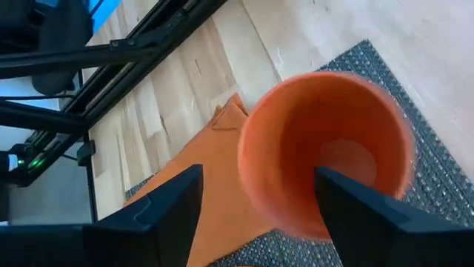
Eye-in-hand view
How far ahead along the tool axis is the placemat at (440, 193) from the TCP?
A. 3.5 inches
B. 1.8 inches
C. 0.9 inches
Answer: B
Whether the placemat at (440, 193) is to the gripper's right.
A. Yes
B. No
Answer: A
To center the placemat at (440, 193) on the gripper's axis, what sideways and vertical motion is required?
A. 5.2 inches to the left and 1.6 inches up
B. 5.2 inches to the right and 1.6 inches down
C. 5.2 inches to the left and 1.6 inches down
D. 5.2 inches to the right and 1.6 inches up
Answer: B
